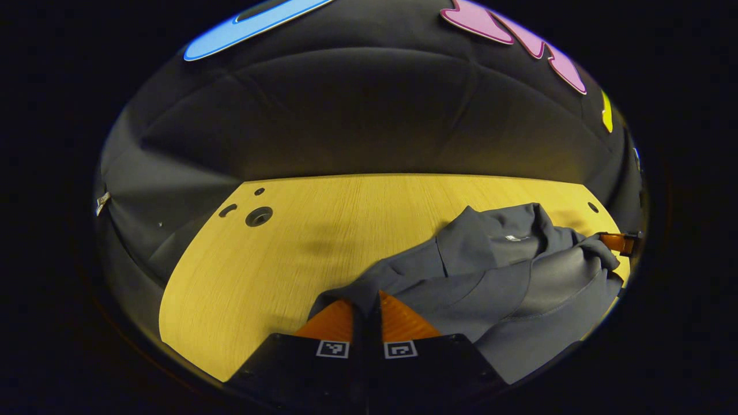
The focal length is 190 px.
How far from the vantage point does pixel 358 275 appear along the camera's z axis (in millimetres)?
182

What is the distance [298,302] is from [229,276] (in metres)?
0.112

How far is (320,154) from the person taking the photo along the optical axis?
29.9 centimetres

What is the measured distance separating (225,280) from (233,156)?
0.269 metres

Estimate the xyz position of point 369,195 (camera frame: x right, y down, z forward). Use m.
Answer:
(0.003, -0.029, 0.289)

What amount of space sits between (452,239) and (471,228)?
31 millimetres

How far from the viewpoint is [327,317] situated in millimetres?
95

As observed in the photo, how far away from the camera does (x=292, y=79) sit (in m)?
0.170

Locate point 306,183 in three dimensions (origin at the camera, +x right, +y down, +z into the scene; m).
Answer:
(-0.116, -0.062, 0.332)

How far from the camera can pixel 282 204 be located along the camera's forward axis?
0.940 feet

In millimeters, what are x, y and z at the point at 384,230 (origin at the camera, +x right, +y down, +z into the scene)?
(21, 27, 231)

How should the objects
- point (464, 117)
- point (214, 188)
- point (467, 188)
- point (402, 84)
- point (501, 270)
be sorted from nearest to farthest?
point (501, 270)
point (402, 84)
point (464, 117)
point (467, 188)
point (214, 188)

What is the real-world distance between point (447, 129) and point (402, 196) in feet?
0.470

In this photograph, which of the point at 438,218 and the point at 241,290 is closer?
the point at 241,290

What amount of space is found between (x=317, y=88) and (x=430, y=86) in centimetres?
15.1

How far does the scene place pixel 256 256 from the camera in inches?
8.05

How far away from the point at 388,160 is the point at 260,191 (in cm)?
26.0

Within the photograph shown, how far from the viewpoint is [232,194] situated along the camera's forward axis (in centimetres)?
33.6

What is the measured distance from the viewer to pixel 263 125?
234mm

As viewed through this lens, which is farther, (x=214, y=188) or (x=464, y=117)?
(x=214, y=188)

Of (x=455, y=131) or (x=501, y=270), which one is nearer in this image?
(x=501, y=270)

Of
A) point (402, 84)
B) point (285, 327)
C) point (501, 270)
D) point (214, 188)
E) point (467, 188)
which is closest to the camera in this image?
point (285, 327)

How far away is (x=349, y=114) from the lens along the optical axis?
22.9 centimetres
